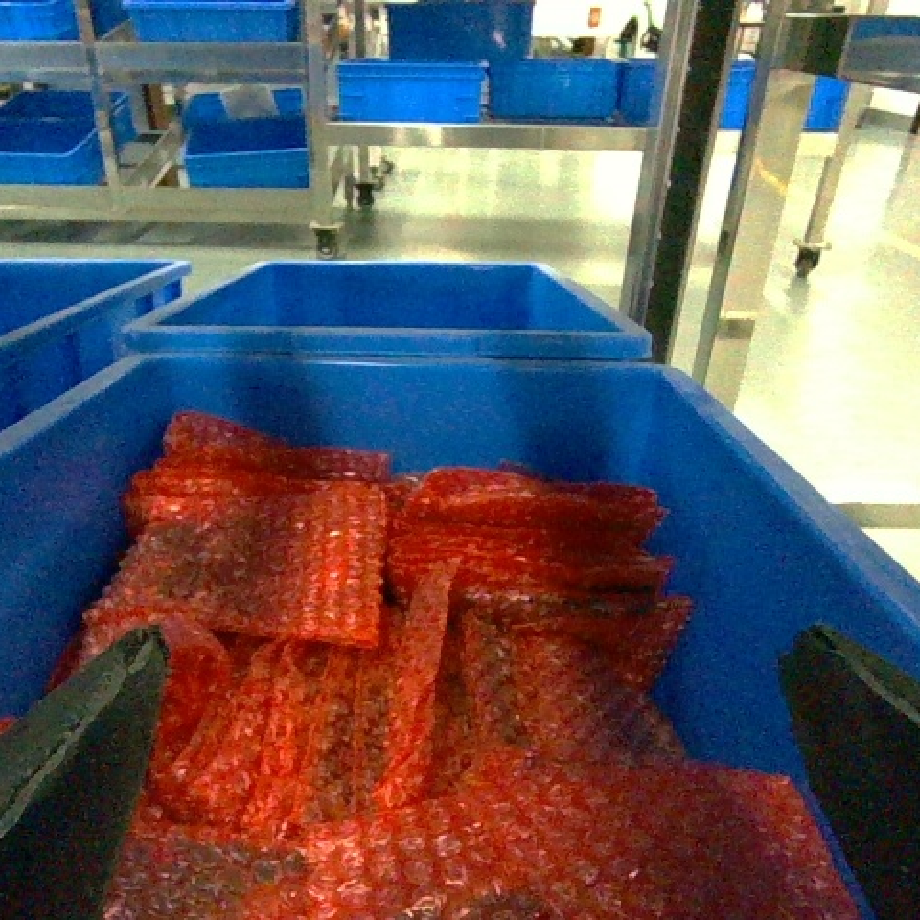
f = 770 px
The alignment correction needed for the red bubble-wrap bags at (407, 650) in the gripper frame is 0.9 cm to the left and 16.5 cm down.
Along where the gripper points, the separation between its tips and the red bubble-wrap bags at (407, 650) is 17.7 cm.
